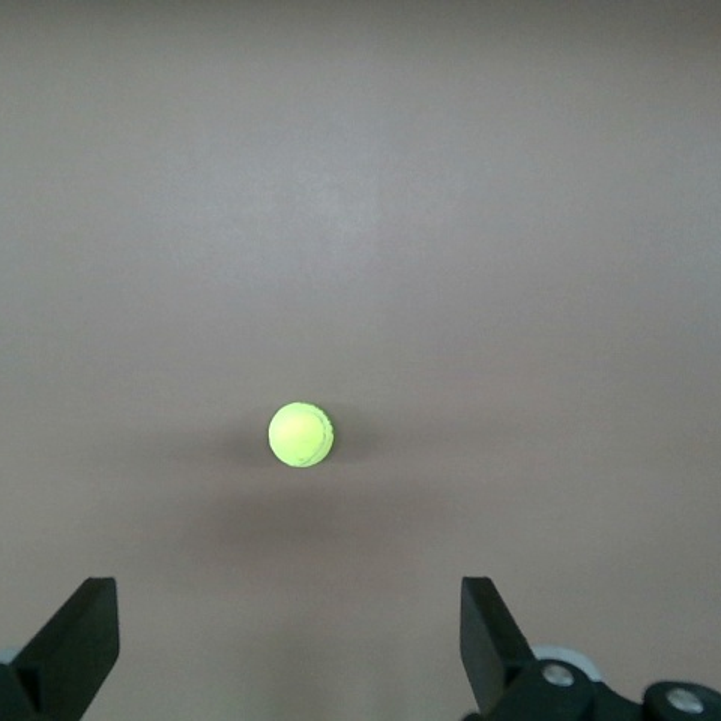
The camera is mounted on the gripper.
1. Give the depth of the ball seen at 301,436 relative to the camera. Roughly is fine. Use a full sentence.
From the lens, the ball seen at 301,436 is about 580 mm away.
